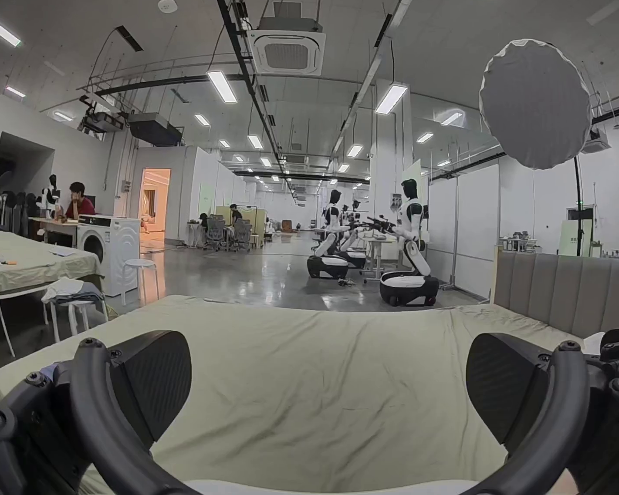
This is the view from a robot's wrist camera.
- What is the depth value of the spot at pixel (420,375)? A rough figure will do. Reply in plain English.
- It's about 2 ft away.
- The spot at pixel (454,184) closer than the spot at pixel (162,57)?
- yes
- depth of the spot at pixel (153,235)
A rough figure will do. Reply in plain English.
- That's 24 ft.
